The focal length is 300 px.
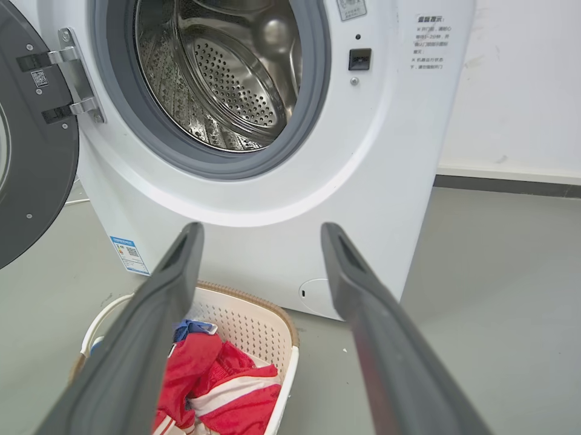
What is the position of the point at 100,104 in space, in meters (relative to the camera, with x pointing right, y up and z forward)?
(-0.307, 0.184, 0.447)

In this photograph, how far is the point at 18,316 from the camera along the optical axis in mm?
638

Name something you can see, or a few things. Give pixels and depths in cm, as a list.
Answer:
- hinge (74, 78): 41.5 cm

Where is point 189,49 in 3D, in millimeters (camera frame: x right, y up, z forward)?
(-258, 432, 732)

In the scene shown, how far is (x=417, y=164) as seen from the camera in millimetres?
364

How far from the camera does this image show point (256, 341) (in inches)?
20.63

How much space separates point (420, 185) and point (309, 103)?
0.167m

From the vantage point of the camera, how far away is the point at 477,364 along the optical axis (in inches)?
21.55

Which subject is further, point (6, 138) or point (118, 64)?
point (118, 64)

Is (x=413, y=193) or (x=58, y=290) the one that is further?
(x=58, y=290)

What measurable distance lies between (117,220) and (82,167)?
0.126 metres

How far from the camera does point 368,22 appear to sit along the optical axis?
1.006ft

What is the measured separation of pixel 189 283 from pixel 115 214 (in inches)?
23.18

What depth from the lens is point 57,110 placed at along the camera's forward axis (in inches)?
15.82

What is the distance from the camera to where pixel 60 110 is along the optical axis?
404 mm

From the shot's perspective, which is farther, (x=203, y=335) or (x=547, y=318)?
(x=547, y=318)

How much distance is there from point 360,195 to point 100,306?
0.636 m

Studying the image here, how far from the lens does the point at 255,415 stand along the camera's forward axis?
0.433 metres
